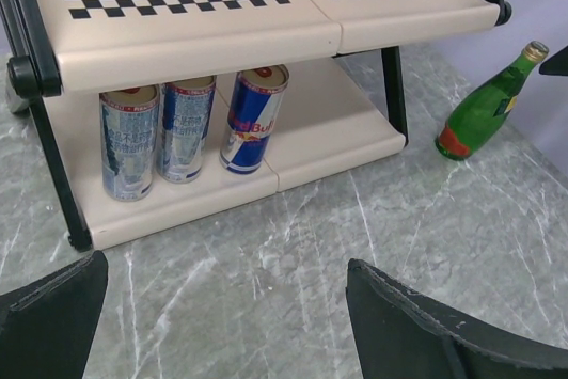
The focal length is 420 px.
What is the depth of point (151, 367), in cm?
38.7
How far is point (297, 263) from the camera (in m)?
0.486
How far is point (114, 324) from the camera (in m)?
0.402
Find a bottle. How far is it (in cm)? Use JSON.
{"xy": [479, 115], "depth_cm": 59.0}
